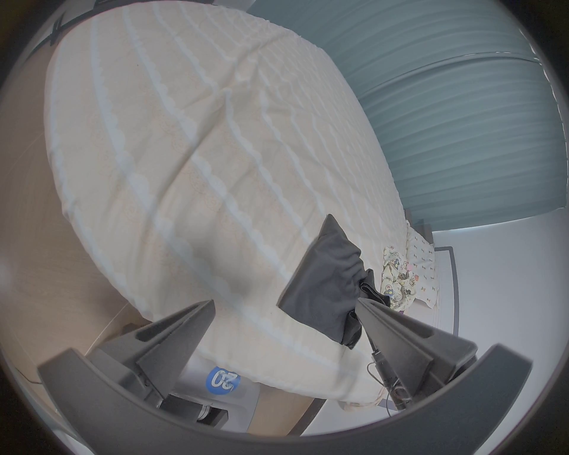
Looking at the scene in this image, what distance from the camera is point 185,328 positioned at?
5.9 centimetres

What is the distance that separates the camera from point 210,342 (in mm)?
139

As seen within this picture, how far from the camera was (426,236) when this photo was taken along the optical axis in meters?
1.27

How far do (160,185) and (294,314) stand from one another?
0.774 ft

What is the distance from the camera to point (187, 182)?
0.478ft

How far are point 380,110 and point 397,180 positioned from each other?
72.4cm

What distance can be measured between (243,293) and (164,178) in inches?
6.06

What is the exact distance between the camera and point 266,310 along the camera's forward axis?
18.8 cm

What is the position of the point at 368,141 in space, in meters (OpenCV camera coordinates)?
(0.462, -0.474, 0.710)

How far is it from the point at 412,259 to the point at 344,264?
1135 mm

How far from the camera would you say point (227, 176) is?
17.9 cm

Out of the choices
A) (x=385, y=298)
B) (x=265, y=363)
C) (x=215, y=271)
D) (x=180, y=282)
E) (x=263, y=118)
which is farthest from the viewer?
(x=385, y=298)

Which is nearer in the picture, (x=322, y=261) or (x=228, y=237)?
(x=228, y=237)

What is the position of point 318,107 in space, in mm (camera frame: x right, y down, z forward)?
(99, -351, 372)

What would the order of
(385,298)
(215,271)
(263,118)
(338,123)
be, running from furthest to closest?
(338,123), (385,298), (263,118), (215,271)

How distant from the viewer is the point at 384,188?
2.476ft

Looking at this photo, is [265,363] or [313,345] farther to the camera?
[313,345]

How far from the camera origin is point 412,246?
1054 mm

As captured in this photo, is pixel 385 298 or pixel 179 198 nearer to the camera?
pixel 179 198

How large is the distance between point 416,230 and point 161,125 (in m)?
2.12

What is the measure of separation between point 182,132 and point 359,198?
0.47 m

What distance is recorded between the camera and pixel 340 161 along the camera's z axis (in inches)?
15.64

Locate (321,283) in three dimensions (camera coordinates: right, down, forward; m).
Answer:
(0.062, 0.092, 0.244)
